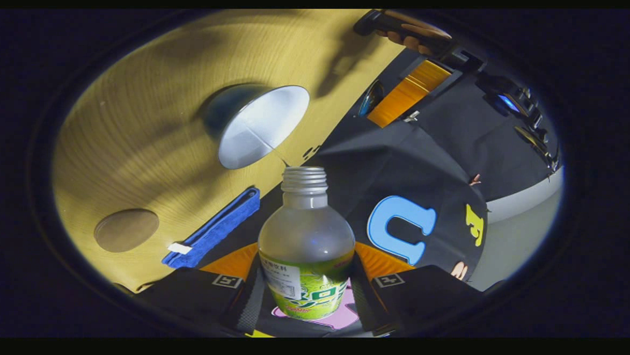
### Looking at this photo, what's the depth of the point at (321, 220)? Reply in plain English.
The point at (321, 220) sits 9.8 cm from the camera.

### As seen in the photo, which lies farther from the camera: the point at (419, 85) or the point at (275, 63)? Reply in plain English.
Between the point at (419, 85) and the point at (275, 63), the greater distance from the camera belongs to the point at (275, 63).

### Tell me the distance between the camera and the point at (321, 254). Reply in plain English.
Measured from the camera, the point at (321, 254) is 8.7 cm away.

